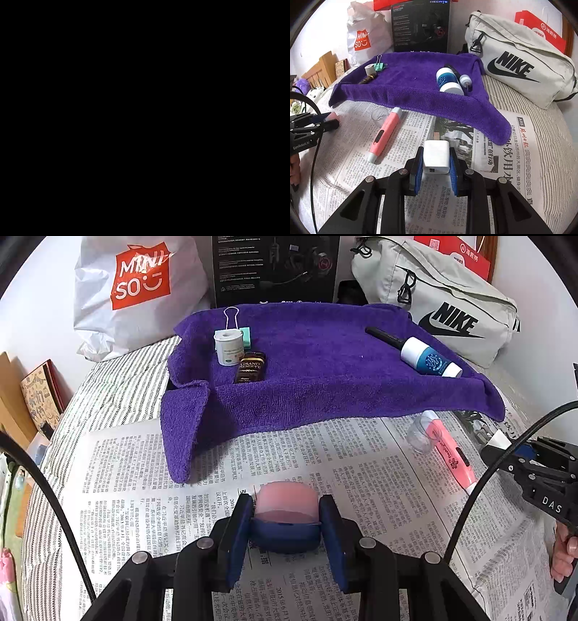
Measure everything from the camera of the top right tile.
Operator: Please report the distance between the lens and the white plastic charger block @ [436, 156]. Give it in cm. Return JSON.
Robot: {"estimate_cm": 10.0}
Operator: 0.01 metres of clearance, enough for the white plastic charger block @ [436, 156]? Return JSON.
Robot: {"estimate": false}
